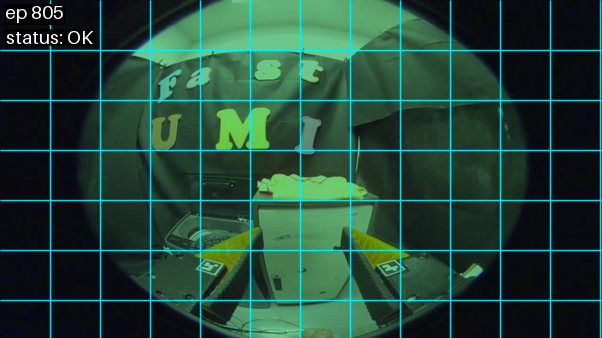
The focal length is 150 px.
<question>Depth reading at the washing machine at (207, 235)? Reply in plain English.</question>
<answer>The washing machine at (207, 235) lies at roughly 55.0 centimetres from the camera.</answer>
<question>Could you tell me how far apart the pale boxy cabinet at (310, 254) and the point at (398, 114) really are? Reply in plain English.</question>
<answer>distance from the pale boxy cabinet at (310, 254) to the point at (398, 114) is roughly 84.3 centimetres</answer>
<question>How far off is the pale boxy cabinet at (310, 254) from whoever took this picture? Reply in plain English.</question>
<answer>From the lens, the pale boxy cabinet at (310, 254) is about 45.1 centimetres away.</answer>
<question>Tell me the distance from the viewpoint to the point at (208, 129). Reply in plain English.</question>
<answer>The camera's distance to the point at (208, 129) comes out to 84.4 centimetres.</answer>
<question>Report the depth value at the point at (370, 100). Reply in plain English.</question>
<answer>From where the picture was taken, the point at (370, 100) is about 77.9 centimetres away.</answer>
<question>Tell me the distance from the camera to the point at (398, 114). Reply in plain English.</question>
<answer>Measured from the camera, the point at (398, 114) is 63.5 centimetres away.</answer>
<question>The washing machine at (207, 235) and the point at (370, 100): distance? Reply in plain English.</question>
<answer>The Euclidean distance from the washing machine at (207, 235) to the point at (370, 100) measures 124.5 centimetres.</answer>
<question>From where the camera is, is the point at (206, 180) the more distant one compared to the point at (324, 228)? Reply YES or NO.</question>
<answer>YES.</answer>
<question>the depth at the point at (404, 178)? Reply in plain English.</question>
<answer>The point at (404, 178) is at a depth of 65.8 centimetres.</answer>
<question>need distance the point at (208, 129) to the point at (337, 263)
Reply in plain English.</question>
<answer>The point at (208, 129) and the point at (337, 263) are 115.1 centimetres apart.</answer>
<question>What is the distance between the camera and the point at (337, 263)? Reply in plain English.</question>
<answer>From the lens, the point at (337, 263) is about 47.7 centimetres away.</answer>
